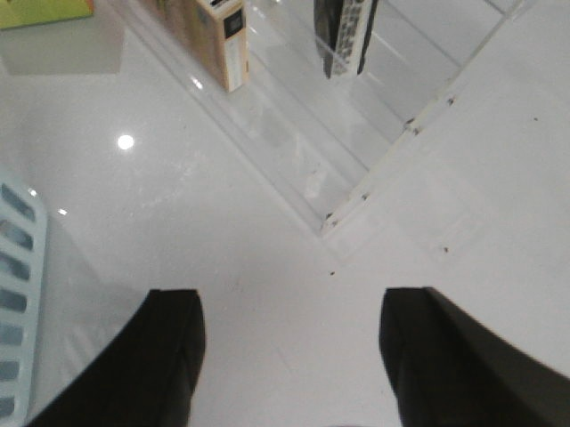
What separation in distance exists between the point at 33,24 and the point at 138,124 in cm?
14.1

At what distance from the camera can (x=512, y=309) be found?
31.9 cm

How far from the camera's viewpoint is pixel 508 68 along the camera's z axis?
39.3 centimetres

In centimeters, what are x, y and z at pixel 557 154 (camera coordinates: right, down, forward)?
(22.6, -4.0, 36.4)

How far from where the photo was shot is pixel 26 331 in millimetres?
275

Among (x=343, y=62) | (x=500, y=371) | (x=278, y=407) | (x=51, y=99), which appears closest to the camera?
(x=500, y=371)

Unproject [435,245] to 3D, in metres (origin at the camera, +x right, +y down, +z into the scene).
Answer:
(0.116, 0.032, 0.333)

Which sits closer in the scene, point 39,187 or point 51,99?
point 39,187

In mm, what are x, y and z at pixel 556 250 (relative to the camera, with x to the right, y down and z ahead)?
(208, 36, 336)

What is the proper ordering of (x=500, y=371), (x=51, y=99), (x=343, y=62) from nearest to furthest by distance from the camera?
1. (x=500, y=371)
2. (x=343, y=62)
3. (x=51, y=99)

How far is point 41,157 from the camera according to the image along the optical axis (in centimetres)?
34.8

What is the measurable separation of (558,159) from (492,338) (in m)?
0.34

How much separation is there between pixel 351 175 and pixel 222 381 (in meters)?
0.18

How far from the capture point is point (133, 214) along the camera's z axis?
334 millimetres

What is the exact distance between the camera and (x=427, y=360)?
8.6cm

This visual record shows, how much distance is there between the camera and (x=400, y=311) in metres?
0.10

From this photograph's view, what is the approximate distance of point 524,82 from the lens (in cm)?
38.8

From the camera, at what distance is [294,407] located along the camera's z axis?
29.3cm

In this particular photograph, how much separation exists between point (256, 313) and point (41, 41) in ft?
0.99

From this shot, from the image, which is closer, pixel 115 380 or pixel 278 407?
pixel 115 380

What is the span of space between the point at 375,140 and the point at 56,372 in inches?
11.36

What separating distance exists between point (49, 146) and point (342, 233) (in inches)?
9.50

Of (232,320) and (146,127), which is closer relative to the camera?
(232,320)
